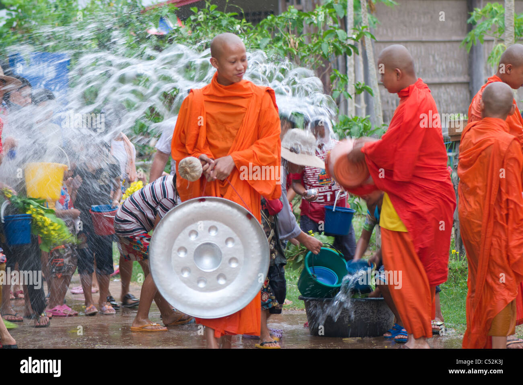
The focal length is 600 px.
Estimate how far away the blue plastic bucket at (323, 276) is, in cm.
461.7
